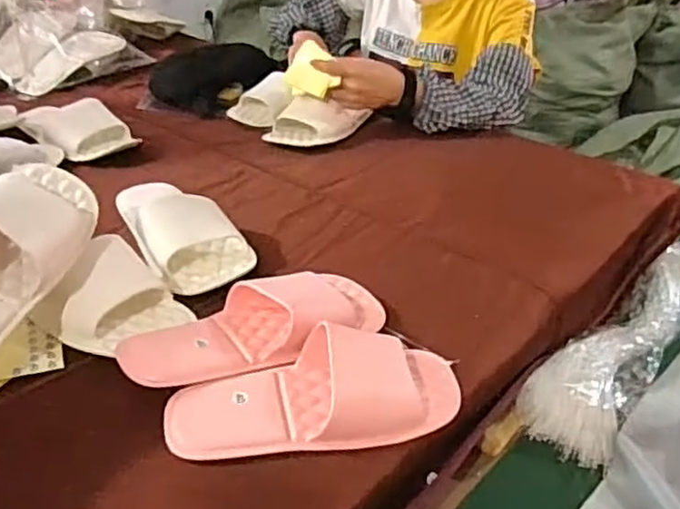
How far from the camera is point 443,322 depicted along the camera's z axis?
0.664 meters

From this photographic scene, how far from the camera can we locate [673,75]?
2.476m

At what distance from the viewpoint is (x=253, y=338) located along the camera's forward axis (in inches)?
23.69

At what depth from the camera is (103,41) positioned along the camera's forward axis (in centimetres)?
129.0

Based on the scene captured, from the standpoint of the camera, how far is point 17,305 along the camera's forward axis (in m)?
0.558

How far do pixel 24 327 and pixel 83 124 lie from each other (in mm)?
411

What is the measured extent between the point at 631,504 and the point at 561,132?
6.471 feet

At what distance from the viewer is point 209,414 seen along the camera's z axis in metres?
0.529

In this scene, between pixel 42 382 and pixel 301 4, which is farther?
pixel 301 4

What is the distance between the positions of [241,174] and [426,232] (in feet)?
0.928

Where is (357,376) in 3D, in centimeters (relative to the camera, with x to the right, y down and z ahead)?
(1.3, 9.5, 52.7)

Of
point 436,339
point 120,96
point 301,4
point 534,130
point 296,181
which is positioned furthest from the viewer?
point 534,130

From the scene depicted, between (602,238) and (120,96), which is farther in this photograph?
(120,96)

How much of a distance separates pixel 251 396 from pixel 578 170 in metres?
0.618

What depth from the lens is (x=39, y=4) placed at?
127.6cm

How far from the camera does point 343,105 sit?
1.016 m

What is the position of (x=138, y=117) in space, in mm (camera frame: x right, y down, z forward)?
(-313, -213, 1060)

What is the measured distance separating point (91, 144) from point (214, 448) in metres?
0.590

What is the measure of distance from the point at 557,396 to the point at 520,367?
6.0cm

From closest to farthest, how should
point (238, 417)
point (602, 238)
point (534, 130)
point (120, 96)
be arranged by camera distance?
point (238, 417) < point (602, 238) < point (120, 96) < point (534, 130)

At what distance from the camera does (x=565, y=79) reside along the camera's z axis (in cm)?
248.4

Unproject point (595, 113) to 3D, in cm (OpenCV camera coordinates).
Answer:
(93.7, -51.7, 250.0)
